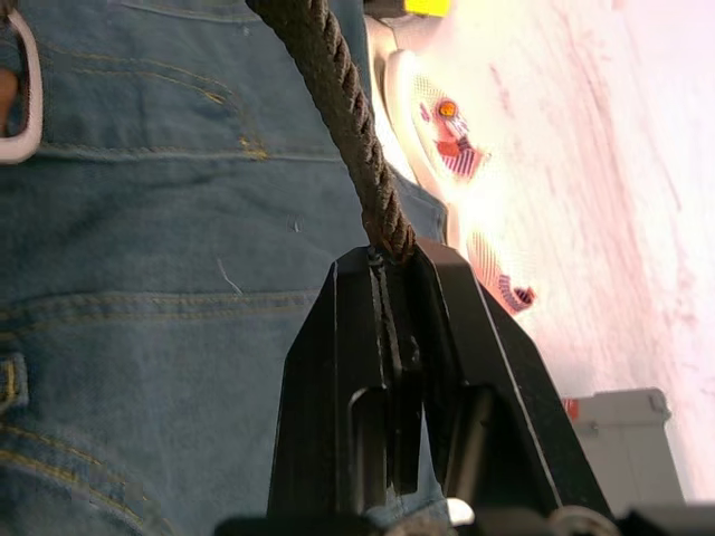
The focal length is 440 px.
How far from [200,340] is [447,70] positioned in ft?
1.57

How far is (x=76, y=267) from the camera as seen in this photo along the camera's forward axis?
0.493ft

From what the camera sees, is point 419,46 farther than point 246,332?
Yes

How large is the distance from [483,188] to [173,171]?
0.45m

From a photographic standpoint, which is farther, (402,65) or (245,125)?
(402,65)

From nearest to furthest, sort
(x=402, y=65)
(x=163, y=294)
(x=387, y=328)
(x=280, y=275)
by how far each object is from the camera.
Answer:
(x=387, y=328)
(x=163, y=294)
(x=280, y=275)
(x=402, y=65)

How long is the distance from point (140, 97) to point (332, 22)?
14.5 cm

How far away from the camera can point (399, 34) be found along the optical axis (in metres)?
0.54

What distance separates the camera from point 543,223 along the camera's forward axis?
556 mm

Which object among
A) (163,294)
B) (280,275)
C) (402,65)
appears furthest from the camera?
(402,65)

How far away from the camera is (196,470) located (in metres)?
0.17

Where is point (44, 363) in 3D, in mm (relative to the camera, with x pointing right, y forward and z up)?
(-98, 137, -31)

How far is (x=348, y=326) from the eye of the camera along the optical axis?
6.6 cm

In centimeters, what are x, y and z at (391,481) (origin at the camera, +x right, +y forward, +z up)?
(0.5, 6.8, -3.4)

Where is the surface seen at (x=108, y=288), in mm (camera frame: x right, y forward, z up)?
(-89, 157, -9)

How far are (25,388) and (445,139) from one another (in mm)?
455

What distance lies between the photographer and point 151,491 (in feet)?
0.49

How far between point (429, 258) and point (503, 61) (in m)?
0.53

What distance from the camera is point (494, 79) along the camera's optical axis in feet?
1.73

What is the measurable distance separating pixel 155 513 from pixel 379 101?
413mm

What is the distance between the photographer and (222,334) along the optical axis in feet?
0.65

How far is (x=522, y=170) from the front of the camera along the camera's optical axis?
54.6 cm
